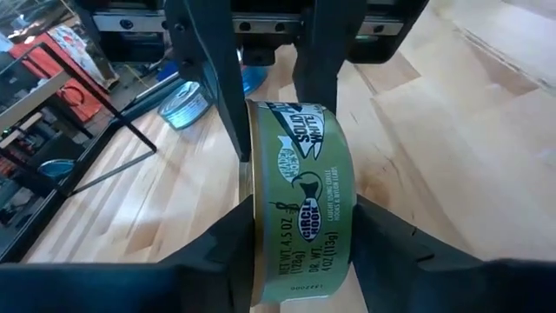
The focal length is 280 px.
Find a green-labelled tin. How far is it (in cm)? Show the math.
Location: (304, 181)
Opposite edges: (254, 202), (355, 199)
Size in pixels = sqrt((355 - 254)^2 + (202 - 199)^2) = 101 px
True size: about 3.3 cm
Distance from the camera = focal length * true size / size in pixels = 280 * 3.3 / 101 = 9.1 cm
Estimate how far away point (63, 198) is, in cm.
46.4
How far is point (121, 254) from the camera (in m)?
0.27
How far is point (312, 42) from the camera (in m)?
0.13
